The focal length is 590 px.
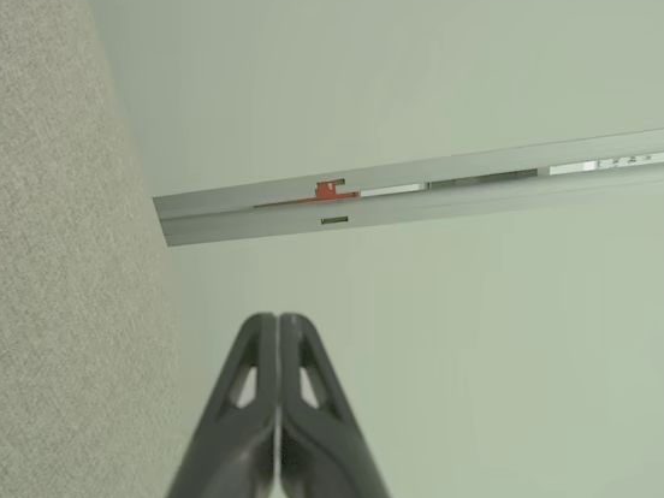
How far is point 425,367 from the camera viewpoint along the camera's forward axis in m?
0.890

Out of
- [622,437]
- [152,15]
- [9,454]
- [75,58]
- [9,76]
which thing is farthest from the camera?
[622,437]

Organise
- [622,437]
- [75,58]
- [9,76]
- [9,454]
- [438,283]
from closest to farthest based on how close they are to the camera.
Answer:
[9,454] → [9,76] → [75,58] → [438,283] → [622,437]

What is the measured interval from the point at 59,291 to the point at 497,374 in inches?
29.93

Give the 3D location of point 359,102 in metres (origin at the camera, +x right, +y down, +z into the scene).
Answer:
(0.032, -0.168, 0.699)

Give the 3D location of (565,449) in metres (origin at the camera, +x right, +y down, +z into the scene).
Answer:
(0.385, 0.329, 0.973)

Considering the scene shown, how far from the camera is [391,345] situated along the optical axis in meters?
0.869

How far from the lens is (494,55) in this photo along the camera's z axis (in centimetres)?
67.8

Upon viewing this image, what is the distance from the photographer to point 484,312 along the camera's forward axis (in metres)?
0.847

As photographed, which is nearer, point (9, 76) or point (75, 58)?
point (9, 76)

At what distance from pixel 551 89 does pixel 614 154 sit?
0.400ft

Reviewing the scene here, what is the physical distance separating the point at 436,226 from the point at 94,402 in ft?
1.890

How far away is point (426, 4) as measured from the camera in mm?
650

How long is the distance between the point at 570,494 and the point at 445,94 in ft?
2.436

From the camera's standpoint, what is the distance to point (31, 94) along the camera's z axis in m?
0.262

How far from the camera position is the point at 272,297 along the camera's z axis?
824 mm

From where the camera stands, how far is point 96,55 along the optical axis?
346mm

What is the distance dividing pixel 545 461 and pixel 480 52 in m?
0.674

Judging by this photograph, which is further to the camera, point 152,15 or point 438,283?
point 438,283

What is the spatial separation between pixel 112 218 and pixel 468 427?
2.528 ft

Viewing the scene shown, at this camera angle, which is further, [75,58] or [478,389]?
[478,389]

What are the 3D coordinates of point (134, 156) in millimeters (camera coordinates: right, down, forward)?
(-132, -63, 389)

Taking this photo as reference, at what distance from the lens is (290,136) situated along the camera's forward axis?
2.352ft
